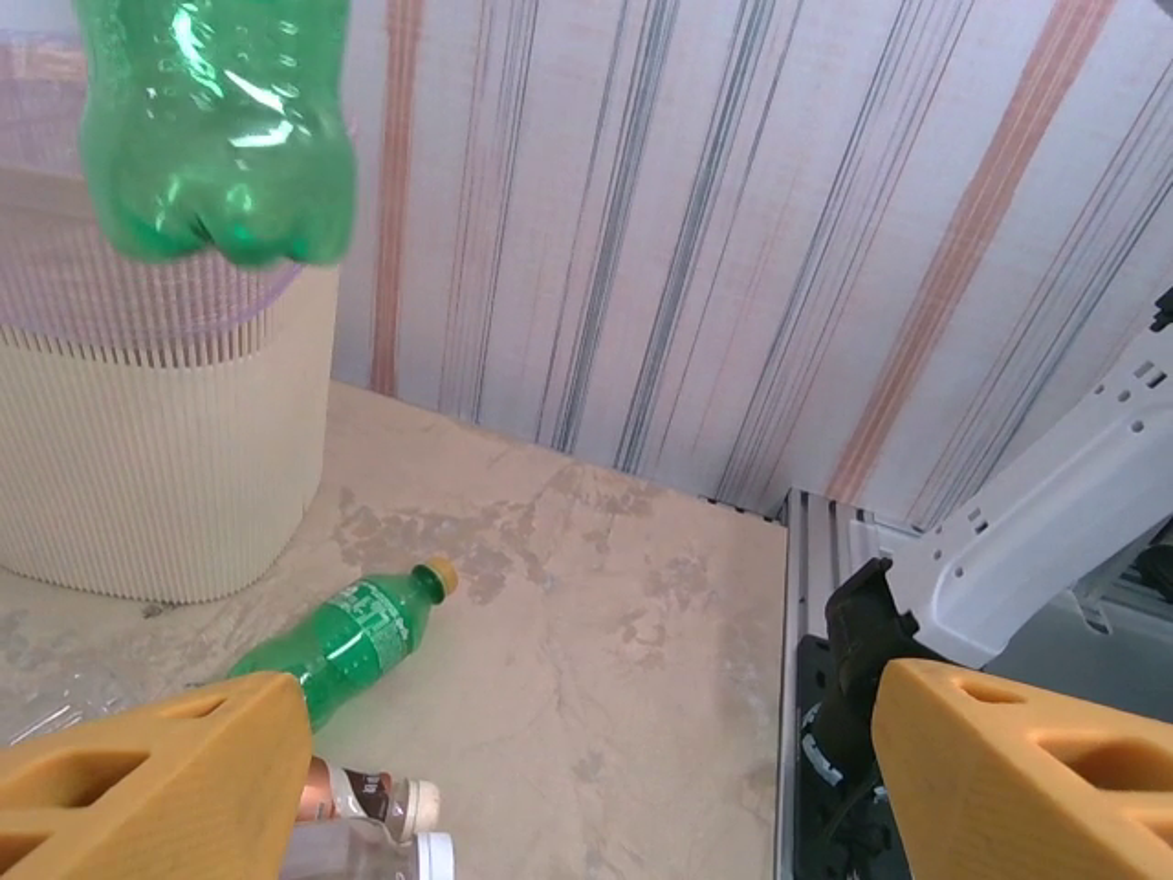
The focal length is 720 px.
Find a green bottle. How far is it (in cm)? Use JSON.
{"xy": [369, 624], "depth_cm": 44.1}
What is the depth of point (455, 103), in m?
0.66
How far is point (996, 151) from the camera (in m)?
0.56
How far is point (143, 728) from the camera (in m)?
0.07
